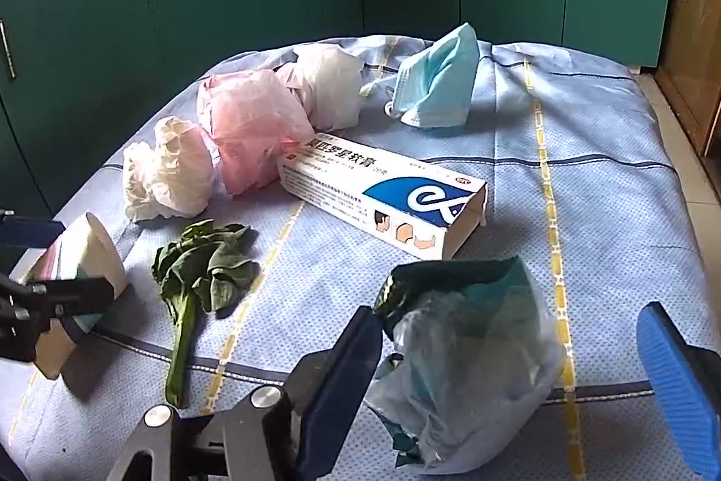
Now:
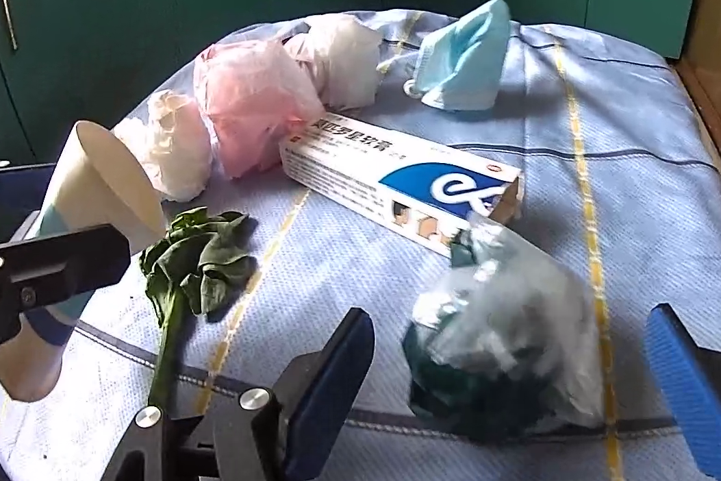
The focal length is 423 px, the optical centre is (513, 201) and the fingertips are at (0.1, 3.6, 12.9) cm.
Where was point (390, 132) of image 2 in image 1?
[374, 149]
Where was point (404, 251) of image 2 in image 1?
[385, 252]
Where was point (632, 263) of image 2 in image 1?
[590, 254]
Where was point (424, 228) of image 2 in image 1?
[401, 234]
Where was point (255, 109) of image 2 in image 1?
[254, 133]
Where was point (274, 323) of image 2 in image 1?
[277, 316]
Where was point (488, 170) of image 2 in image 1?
[457, 182]
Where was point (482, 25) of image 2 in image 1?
[452, 50]
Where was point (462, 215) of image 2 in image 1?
[433, 222]
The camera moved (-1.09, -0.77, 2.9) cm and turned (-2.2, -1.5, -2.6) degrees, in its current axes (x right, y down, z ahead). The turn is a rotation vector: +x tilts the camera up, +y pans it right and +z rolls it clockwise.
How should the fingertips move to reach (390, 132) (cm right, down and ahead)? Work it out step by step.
Same point in image 1: (374, 149)
Lens distortion: small
With the camera's turn undone = (374, 149) rotated by (2.2, 1.5, 2.6) degrees = (388, 127)
Disparity in y = 127 - 132 = -5 px, too small to triangulate
Depth by eye ~ 22.4 cm
Right of the camera ~ -6.8 cm
Down from the camera ~ -3.8 cm
From the fingertips = (right, down, depth) - fingertips = (-6.8, -3.8, 22.4) - (0.1, 3.6, 12.9) = (-6.9, -7.4, 9.5) cm
Would closing now pinch that exact spot? no
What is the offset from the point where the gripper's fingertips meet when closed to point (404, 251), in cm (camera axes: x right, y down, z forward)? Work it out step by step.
Same point in image 1: (385, 252)
Lens distortion: small
With the camera's turn undone = (385, 252) rotated by (2.2, 1.5, 2.6) degrees = (396, 230)
Disparity in y = 230 - 251 = -21 px
Pixels from centre = 230 - 201 = 29 px
Depth = (focal length * move down - pixels from centre * move ahead) / disparity = (423 * (-0.77) - 29 * 2.9) / (-21) = (-325.71 - 84.1) / (-21) = -409.81 / (-21) = 19.5 cm
Right of the camera ~ -5.2 cm
Down from the camera ~ 2.4 cm
From the fingertips = (right, down, depth) - fingertips = (-5.2, 2.4, 19.5) - (0.1, 3.6, 12.9) = (-5.3, -1.2, 6.6) cm
Would closing now pinch that exact spot? no
